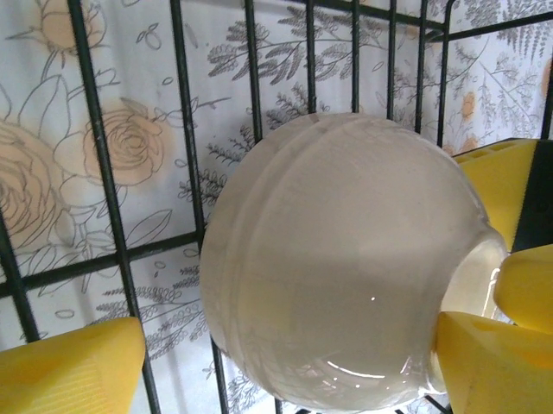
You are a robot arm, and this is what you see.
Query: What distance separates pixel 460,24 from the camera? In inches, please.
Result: 9.0
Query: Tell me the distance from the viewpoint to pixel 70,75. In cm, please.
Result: 10.3
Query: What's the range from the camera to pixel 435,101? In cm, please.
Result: 22.8
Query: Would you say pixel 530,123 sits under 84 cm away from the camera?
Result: yes
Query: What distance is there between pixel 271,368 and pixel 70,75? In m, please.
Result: 0.106
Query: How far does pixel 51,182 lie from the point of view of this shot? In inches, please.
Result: 4.1
